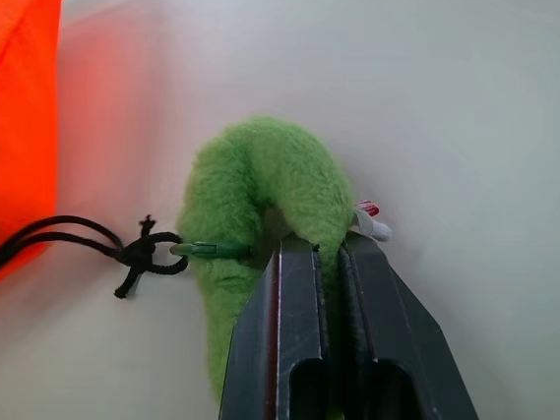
### Which of the two, the point at (x=386, y=329) or the point at (x=298, y=143), is further from the camera? Reply in plain English.
Given the point at (x=386, y=329) and the point at (x=298, y=143), the farther one from the lens is the point at (x=298, y=143).

### What's the camera depth reading for the point at (x=296, y=249)? Reply in plain English.
From the viewpoint of this photo, the point at (x=296, y=249) is 7.9 centimeters away.

### Give the 3D distance separating the point at (x=298, y=143) and the point at (x=386, y=329). Reply in plain English.
The Euclidean distance from the point at (x=298, y=143) to the point at (x=386, y=329) measures 5.1 centimeters.

